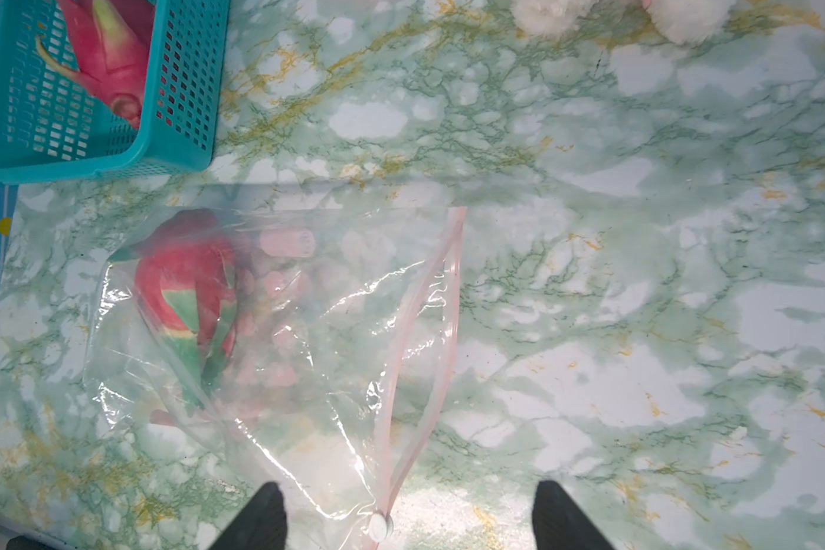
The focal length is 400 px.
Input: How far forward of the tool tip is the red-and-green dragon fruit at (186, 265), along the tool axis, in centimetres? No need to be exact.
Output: 26 centimetres.
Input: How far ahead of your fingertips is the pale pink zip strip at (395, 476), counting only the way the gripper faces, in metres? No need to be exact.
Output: 0.15 metres.
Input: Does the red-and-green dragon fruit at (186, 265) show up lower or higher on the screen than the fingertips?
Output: The red-and-green dragon fruit at (186, 265) is higher in the photo.
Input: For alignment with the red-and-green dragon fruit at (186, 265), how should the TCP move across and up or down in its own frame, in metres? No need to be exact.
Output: Left: 0.20 metres, down: 0.06 metres.
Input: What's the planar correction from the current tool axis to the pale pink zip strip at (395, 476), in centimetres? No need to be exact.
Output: Left: 1 centimetre, down: 18 centimetres.
